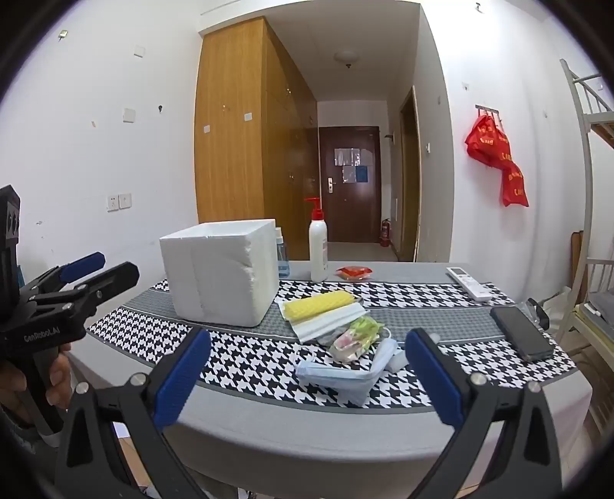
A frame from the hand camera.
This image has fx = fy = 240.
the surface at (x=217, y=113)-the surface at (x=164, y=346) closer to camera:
the surface at (x=164, y=346)
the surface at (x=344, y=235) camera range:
4.12 m
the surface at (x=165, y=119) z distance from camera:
1.19 m
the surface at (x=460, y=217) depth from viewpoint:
1.25 m
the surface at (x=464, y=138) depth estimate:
1.09 m
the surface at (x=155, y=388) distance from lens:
0.06 m
